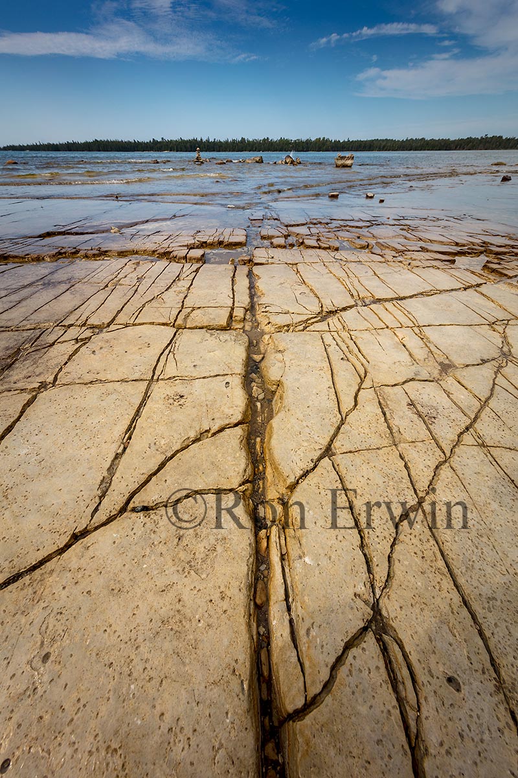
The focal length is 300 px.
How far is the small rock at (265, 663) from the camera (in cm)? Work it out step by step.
Opposite edges: (263, 647), (266, 679)
Actual size ≈ 11.7 cm
Size in the image = √((266 - 263)² + (679 - 647)²) = 32 px
Distance from the camera = focal length × actual size / size in the image = 300 × 11.7 / 32 = 109.7 cm
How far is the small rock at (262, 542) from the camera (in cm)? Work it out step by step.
Opposite edges: (264, 528), (262, 556)
Actual size ≈ 12.9 cm
Size in the image = √((264 - 262)² + (556 - 528)²) = 28 px
Distance from the camera = focal length × actual size / size in the image = 300 × 12.9 / 28 = 138.2 cm
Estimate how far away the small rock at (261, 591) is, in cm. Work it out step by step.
Opposite edges: (261, 580), (259, 607)
Actual size ≈ 11.5 cm
Size in the image = √((261 - 259)² + (607 - 580)²) = 27 px
Distance from the camera = focal length × actual size / size in the image = 300 × 11.5 / 27 = 127.8 cm
